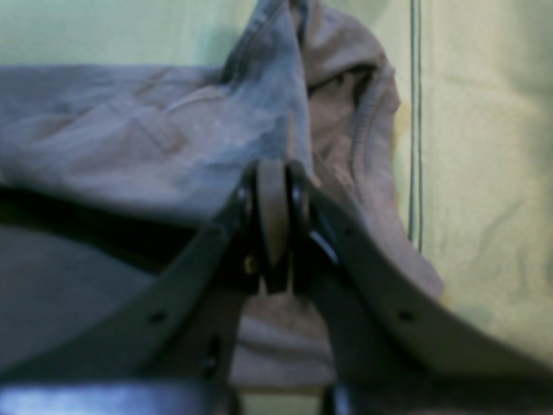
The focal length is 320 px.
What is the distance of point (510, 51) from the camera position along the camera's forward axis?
25.5 cm

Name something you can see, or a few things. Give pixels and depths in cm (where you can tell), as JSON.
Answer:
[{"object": "shirt", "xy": [58, 143]}, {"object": "ribbed hem", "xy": [363, 127], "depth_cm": 22.3}]

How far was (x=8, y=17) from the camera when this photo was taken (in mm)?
244

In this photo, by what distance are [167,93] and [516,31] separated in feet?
0.94

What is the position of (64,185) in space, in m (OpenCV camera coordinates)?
(-0.114, -0.012, 0.172)

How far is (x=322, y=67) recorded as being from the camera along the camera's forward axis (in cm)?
19.6

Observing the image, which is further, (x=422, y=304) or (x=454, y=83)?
(x=454, y=83)

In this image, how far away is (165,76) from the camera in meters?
0.21

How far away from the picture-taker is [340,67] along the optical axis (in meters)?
0.20

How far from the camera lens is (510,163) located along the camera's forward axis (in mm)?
231

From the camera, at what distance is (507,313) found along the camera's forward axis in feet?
0.67

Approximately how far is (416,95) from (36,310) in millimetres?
289

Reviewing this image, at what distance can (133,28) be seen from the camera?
24.6cm

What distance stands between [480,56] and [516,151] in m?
0.09

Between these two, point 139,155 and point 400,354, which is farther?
point 139,155

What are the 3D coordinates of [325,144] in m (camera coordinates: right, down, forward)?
(0.035, -0.044, 0.224)

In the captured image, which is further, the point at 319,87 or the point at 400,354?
the point at 319,87

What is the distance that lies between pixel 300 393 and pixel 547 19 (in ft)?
1.16
